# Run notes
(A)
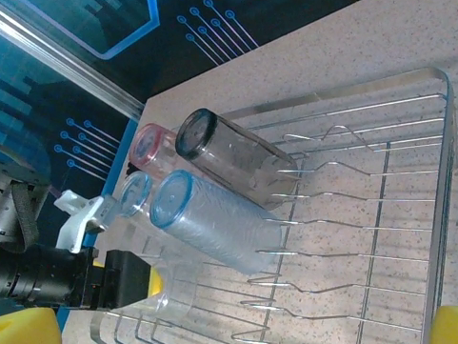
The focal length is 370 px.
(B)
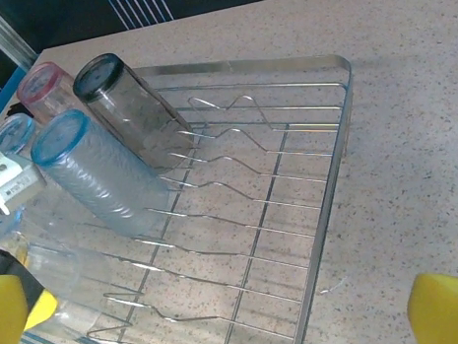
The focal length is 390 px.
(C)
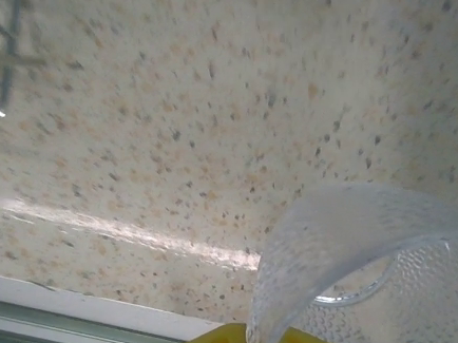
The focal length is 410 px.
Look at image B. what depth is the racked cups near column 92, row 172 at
35.7 cm
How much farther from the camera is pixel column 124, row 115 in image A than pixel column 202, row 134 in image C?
84.3 cm
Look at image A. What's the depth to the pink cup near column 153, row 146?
47.0 cm
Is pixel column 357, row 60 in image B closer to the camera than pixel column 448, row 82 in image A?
no
